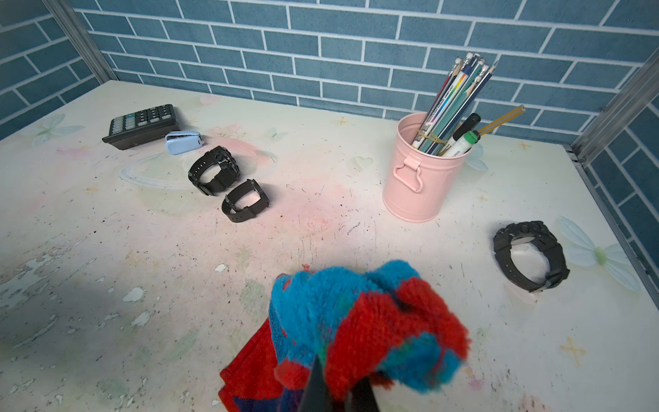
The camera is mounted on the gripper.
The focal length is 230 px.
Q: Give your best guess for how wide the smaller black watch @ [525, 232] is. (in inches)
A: 3.3 in
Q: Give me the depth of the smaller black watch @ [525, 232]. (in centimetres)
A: 29.7 cm
